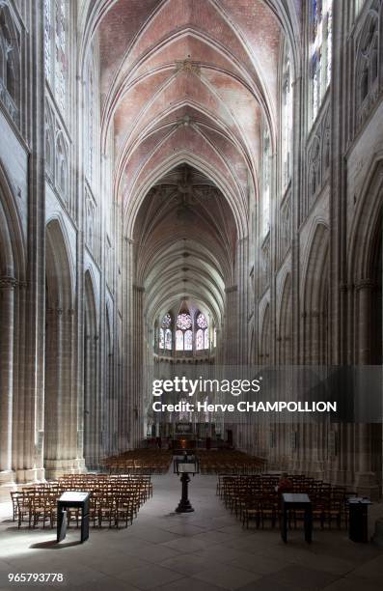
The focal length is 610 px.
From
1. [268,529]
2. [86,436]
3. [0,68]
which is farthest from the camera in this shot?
[86,436]

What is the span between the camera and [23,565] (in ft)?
29.8

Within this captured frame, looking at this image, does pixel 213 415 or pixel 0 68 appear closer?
pixel 0 68

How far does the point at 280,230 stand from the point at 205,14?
12391mm

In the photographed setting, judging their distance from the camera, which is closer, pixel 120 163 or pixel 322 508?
pixel 322 508

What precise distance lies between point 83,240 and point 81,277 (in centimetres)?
162

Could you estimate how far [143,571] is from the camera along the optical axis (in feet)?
29.4

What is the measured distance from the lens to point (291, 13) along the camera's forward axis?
87.1 ft

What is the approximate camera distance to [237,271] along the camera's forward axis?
52.7 metres

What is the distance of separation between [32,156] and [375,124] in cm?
986

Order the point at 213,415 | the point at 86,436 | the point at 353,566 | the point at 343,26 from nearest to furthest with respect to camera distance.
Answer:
the point at 353,566 < the point at 343,26 < the point at 86,436 < the point at 213,415

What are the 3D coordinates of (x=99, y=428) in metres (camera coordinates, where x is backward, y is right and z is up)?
(-31.73, -4.74, -6.86)

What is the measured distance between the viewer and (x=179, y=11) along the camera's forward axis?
1303 inches

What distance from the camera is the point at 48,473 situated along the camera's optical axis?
2297 cm

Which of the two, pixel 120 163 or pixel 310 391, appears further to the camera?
pixel 120 163

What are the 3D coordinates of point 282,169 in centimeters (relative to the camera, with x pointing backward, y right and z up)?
(-3212, 475, 660)

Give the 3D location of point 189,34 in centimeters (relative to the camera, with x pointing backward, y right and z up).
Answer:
(-3434, -11, 1462)

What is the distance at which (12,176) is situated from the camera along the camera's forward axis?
16.7m

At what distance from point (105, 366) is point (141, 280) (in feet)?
89.6

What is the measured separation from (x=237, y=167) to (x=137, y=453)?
71.6 ft

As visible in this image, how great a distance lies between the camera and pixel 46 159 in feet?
69.4

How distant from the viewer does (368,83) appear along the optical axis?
17.5 m

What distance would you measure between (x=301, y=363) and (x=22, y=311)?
12080 millimetres
